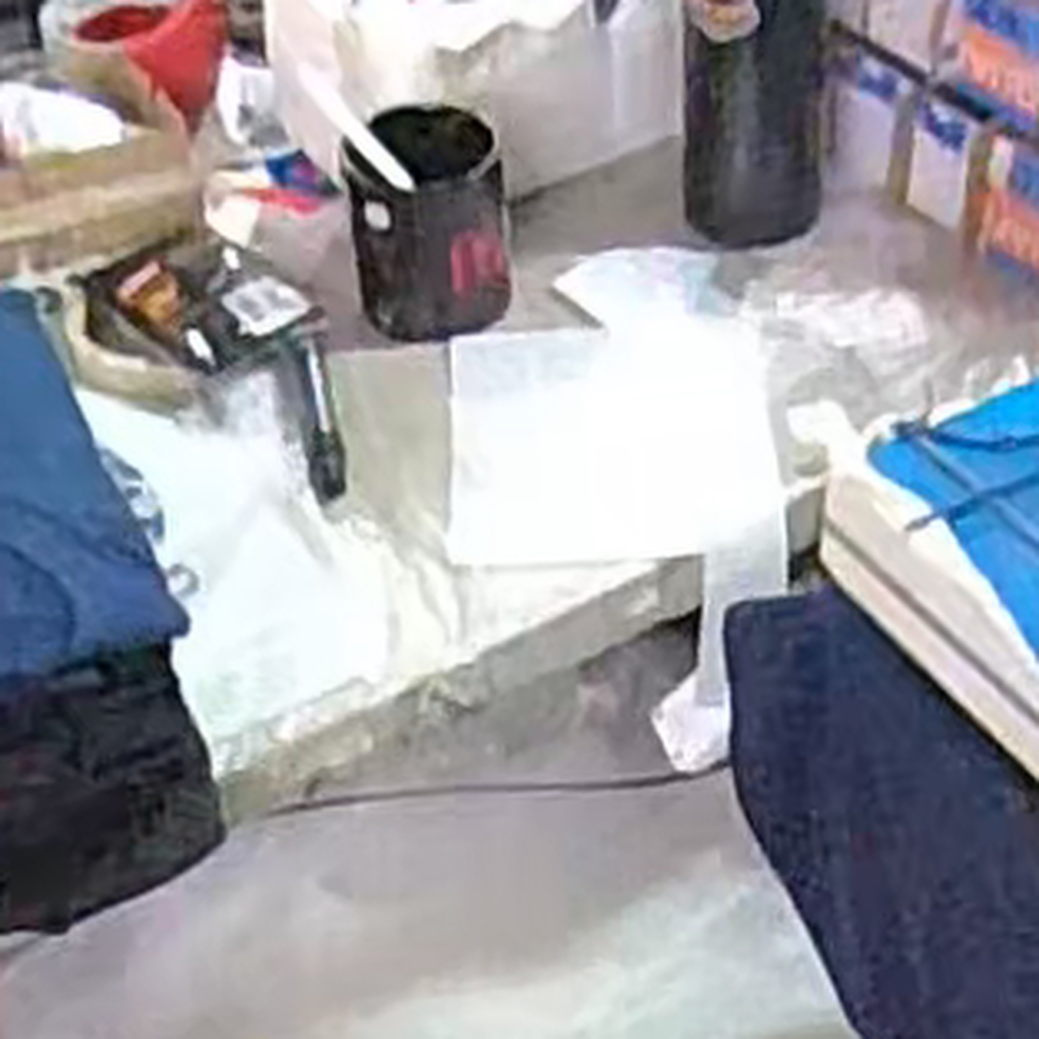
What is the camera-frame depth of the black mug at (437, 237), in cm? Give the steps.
Opposite edges: (427, 104), (427, 343)
True span across the view ~ 12.9 cm
Span in pixels = 343 - 104 = 239 px
Focal length ~ 2010 px
Depth = focal length * true span / span in pixels = 2010 * 12.9 / 239 = 108.5 cm
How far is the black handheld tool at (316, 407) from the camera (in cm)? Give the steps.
Opposite edges: (302, 334), (334, 501)
True span across the view ~ 8.7 cm
Span in pixels = sqrt((334 - 302)**2 + (501 - 334)**2) = 170 px
Depth = focal length * true span / span in pixels = 2010 * 8.7 / 170 = 102.9 cm
